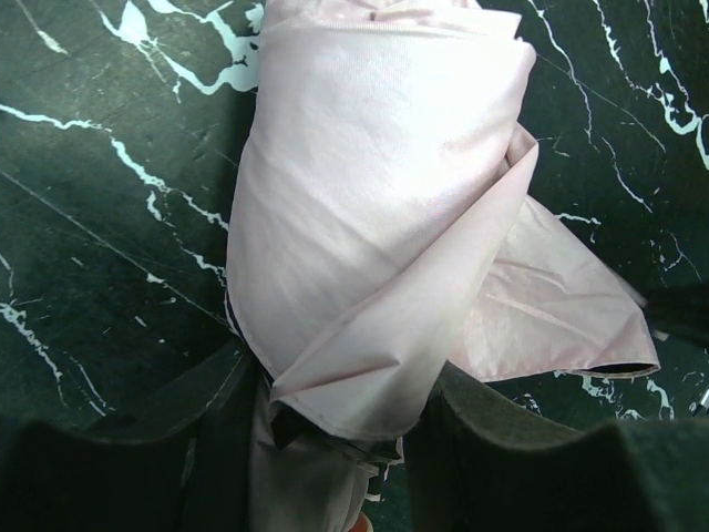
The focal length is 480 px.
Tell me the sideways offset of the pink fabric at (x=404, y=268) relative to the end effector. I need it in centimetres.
right 1.6 cm
